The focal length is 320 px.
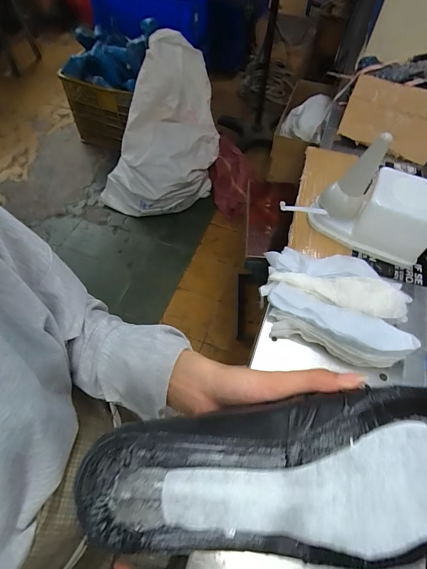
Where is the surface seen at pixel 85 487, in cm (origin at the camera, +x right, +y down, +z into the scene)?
(-7.6, 12.0, 18.8)

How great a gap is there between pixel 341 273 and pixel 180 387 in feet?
1.06

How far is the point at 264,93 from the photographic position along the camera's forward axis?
2.25m

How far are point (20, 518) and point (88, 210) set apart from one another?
1.60 meters

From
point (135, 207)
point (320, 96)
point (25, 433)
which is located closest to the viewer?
point (25, 433)

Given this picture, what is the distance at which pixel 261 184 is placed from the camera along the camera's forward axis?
37.66 inches

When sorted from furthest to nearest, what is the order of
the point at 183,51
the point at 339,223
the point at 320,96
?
1. the point at 320,96
2. the point at 183,51
3. the point at 339,223

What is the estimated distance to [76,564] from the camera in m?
0.36

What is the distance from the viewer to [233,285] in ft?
4.76

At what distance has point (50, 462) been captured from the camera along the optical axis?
0.947ft

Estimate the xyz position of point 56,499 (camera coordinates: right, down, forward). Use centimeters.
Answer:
(-16.3, 22.2, 32.8)

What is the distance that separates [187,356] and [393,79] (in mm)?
822

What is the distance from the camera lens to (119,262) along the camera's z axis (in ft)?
5.16

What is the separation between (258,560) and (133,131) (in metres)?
1.53

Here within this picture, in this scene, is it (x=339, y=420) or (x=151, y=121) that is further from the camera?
(x=151, y=121)

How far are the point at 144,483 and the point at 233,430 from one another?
2.45 inches

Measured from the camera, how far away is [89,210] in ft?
5.56

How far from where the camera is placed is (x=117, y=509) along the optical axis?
18.6cm

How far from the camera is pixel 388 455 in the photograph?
19.4 centimetres

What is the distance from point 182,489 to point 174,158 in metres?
1.41

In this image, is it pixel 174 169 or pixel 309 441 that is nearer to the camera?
pixel 309 441

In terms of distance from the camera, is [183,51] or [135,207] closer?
[183,51]

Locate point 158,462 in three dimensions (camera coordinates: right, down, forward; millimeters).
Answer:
(-34, 109, 194)
